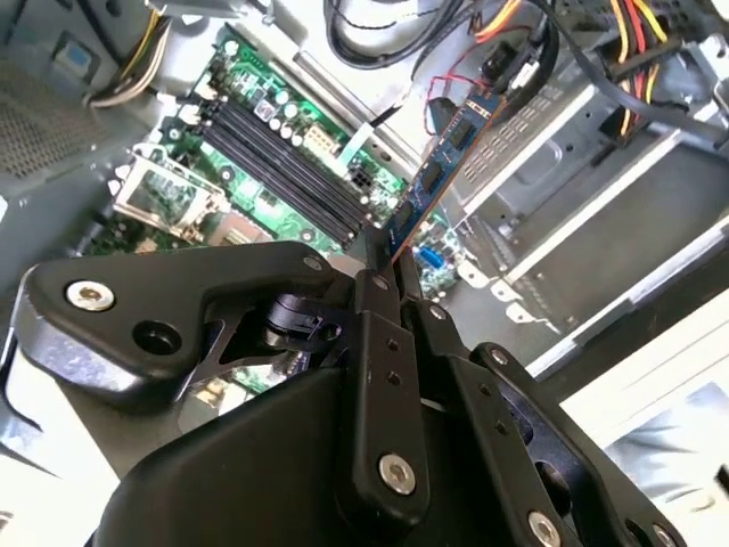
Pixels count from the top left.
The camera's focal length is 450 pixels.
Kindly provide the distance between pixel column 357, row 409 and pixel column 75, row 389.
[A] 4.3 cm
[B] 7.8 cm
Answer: A
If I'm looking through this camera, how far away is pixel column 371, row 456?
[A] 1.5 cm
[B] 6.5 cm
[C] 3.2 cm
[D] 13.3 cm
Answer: B
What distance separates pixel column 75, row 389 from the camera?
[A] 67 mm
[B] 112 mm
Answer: A
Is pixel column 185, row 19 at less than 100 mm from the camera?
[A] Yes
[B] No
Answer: B
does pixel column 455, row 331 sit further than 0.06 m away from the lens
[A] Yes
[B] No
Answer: A
